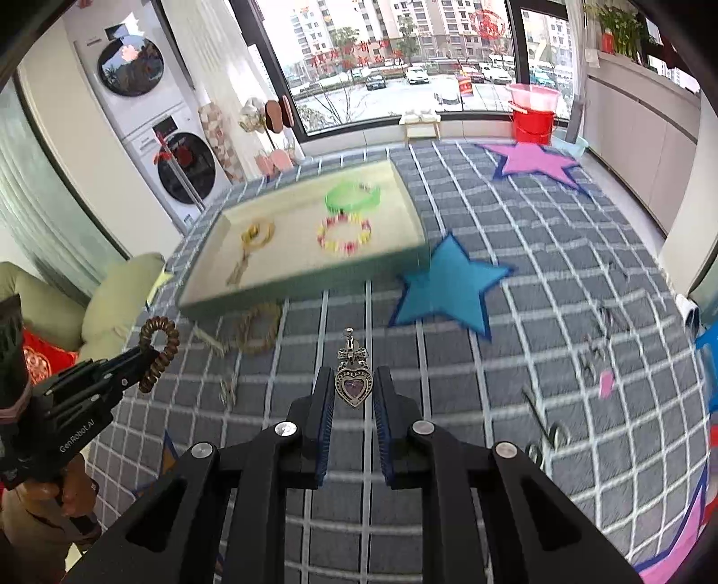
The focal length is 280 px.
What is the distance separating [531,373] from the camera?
17.2 cm

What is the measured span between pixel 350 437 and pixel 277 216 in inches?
12.82

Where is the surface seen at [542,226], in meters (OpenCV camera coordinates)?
(0.219, -0.092, 0.251)

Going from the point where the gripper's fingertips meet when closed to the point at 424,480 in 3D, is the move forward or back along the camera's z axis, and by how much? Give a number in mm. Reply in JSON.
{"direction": "back", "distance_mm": 64}

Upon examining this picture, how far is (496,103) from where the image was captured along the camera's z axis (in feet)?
4.502

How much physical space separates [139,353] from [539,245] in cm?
38.0

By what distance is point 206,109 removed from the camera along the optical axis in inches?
51.25

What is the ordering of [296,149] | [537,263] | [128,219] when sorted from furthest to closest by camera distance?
[296,149] → [128,219] → [537,263]

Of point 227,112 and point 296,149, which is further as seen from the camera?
point 296,149

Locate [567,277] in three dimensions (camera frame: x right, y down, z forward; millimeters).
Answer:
(209, -28, 206)

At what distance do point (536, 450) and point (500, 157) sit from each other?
424mm

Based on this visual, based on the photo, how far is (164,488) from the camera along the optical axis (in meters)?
0.047

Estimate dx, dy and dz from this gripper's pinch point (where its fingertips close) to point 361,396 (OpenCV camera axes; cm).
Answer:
(0.3, 0.5, -0.7)

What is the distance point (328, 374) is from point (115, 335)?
689 mm

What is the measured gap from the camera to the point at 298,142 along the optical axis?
1.859 metres

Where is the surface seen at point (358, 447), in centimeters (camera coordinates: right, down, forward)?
(0.5, 10.0, 17.8)

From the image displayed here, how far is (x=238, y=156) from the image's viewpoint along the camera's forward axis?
170.8cm

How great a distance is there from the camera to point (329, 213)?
352 millimetres

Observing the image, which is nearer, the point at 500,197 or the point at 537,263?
the point at 537,263

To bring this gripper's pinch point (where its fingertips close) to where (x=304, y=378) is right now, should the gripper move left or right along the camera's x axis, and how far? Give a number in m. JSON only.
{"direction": "left", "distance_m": 0.040}

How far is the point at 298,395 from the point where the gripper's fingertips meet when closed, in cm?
10.3

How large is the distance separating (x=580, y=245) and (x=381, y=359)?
255mm

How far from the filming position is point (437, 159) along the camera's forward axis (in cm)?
38.9

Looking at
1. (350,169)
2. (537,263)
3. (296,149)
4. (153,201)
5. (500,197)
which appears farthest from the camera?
(296,149)

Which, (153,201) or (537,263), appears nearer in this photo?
(537,263)

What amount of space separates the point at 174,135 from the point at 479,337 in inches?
72.37

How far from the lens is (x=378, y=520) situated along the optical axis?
0.142 meters
